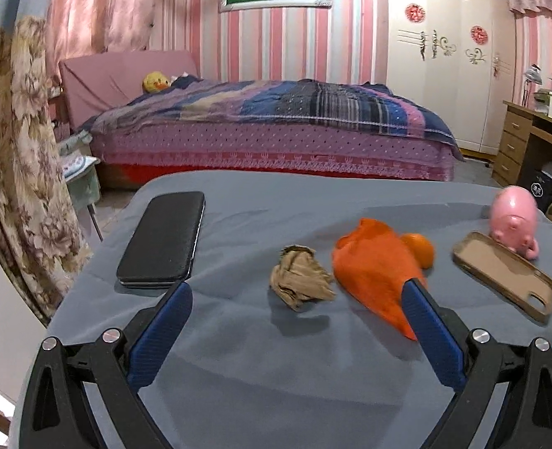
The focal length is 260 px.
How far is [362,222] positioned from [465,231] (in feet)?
0.53

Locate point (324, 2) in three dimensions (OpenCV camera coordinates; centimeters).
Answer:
(48.9, -248.9, 203.8)

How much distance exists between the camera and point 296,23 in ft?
7.42

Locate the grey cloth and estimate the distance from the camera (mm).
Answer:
[295, 403], 138 mm

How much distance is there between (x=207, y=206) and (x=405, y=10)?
8.559 feet

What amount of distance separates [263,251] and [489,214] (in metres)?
0.34

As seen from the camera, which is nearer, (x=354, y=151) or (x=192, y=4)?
(x=354, y=151)

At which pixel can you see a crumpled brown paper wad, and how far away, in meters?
[300, 279], 0.192 meters

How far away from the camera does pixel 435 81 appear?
1836 millimetres

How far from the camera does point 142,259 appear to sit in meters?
0.23

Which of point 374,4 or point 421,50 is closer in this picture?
point 421,50

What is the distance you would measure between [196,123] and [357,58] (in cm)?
230.1

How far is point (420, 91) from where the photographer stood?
6.347 ft

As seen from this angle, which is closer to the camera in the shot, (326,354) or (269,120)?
(326,354)

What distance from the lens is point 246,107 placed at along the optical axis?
3.617ft

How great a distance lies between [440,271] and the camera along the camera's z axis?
22.7 cm

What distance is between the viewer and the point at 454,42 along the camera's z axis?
154.9 cm

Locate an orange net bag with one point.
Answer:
[372,271]

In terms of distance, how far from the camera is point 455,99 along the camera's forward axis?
1868 mm

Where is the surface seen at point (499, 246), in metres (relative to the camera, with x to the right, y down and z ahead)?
(0.282, 0.033, 0.233)
